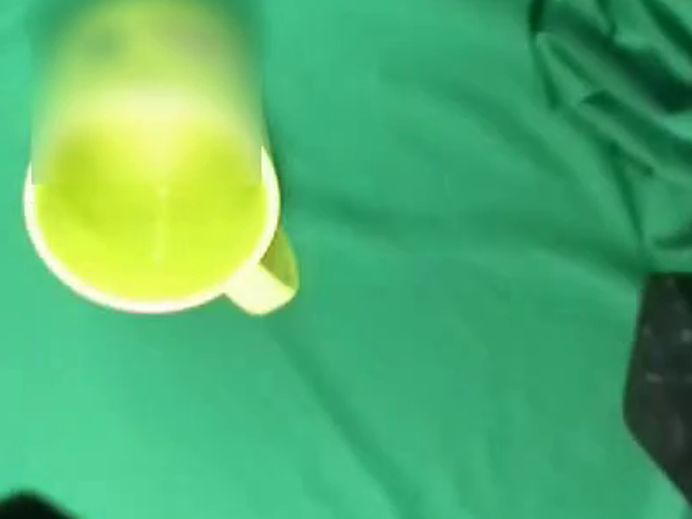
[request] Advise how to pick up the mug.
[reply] Grip it by the handle or the side wall and keep it upright in case there is something inside.
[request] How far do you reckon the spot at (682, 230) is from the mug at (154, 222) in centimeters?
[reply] 21.8 centimetres
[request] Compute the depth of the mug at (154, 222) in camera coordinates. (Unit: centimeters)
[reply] 49.3 centimetres
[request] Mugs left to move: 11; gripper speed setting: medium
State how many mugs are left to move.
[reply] There are 11 mugs left to move.
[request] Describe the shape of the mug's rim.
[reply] The visible part of the rim is rounded, like part of a circle.
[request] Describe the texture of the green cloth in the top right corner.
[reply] The cloth there is bunched up into wrinkles and folds.
